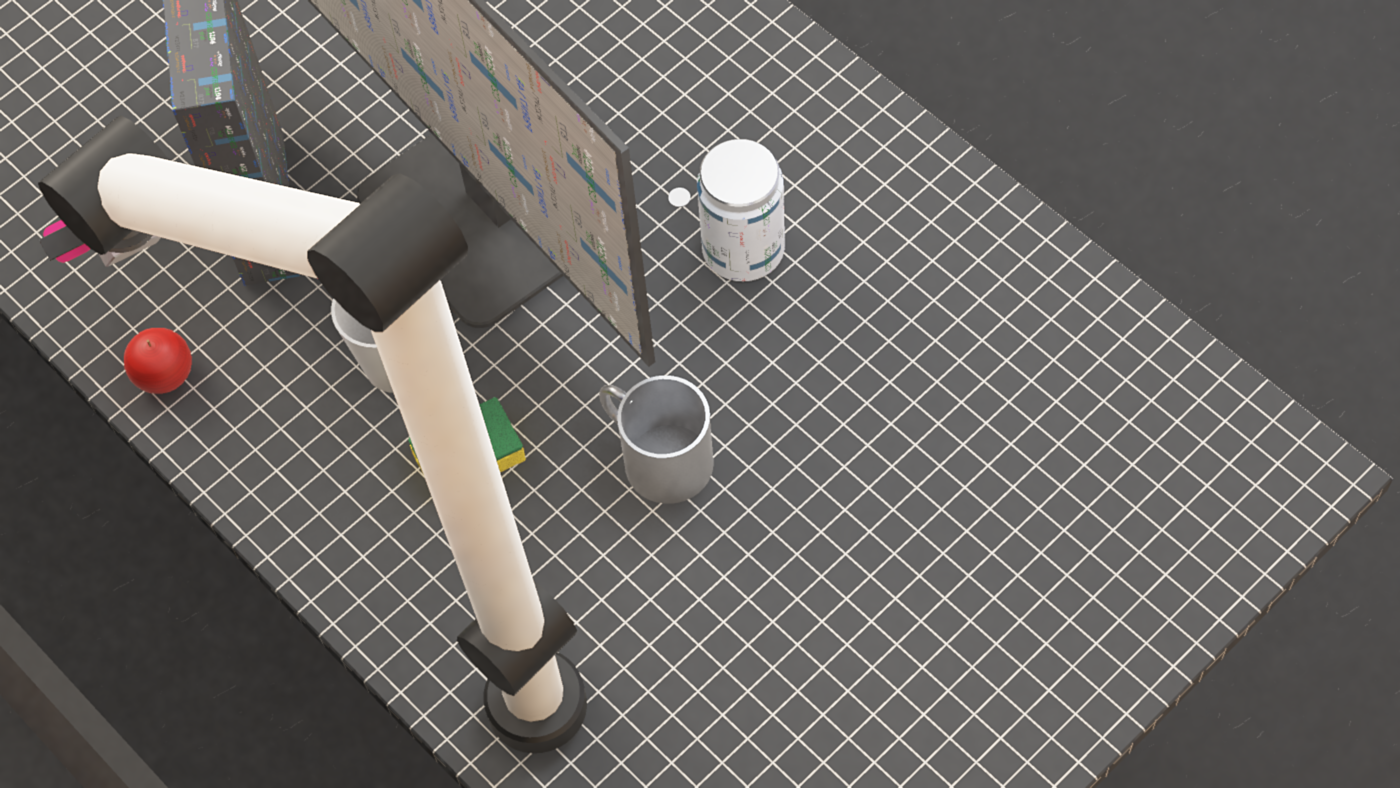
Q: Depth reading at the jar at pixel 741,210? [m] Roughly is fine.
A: Approximately 2.3 metres.
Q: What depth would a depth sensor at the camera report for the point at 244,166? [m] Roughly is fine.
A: Approximately 2.3 metres.
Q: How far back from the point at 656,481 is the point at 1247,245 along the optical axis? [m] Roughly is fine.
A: Approximately 1.0 metres.
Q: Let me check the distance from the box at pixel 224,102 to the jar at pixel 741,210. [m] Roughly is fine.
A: Approximately 0.5 metres.
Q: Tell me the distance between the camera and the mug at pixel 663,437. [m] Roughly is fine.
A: Approximately 2.4 metres.
